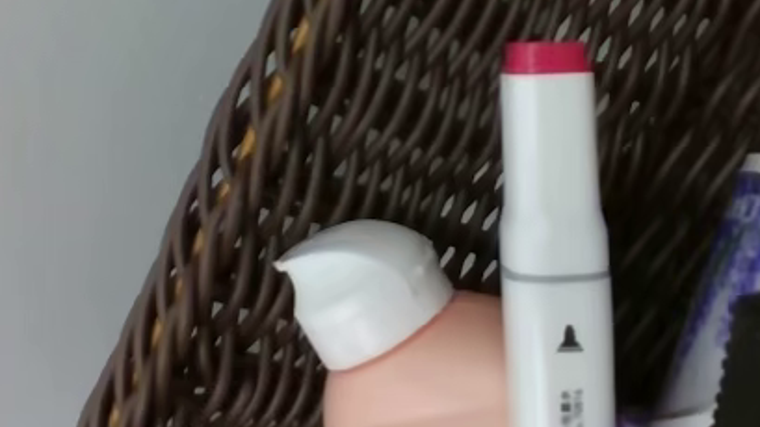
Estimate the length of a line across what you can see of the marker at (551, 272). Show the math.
Physical span ~ 1.8 cm
Endpoints: (502, 276), (608, 269)
Span in the image = sqrt((608 - 502)**2 + (276 - 269)**2) = 106 px
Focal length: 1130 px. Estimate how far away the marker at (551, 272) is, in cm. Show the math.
Distance from the camera = focal length * physical span / span in the image = 1130 * 1.8 / 106 = 19.2 cm
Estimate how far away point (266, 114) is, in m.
0.230
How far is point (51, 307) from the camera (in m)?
0.302
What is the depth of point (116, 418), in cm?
24.2
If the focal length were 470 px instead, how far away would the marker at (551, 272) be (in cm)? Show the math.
Distance from the camera = focal length * physical span / span in the image = 470 * 1.8 / 106 = 8.0 cm
